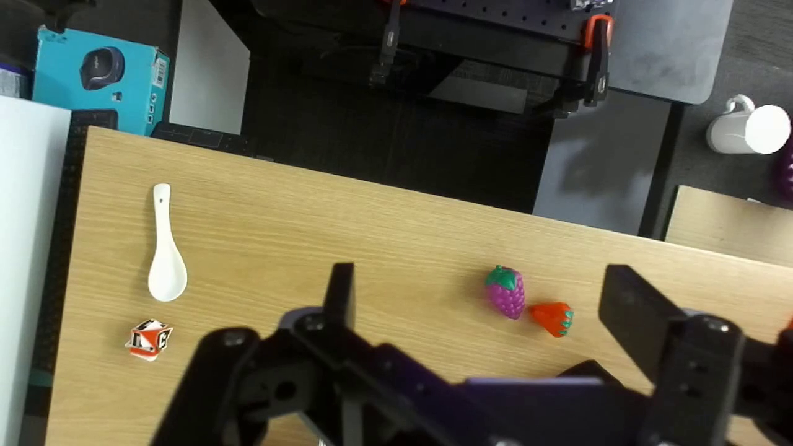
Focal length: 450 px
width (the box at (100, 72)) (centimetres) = 10.1
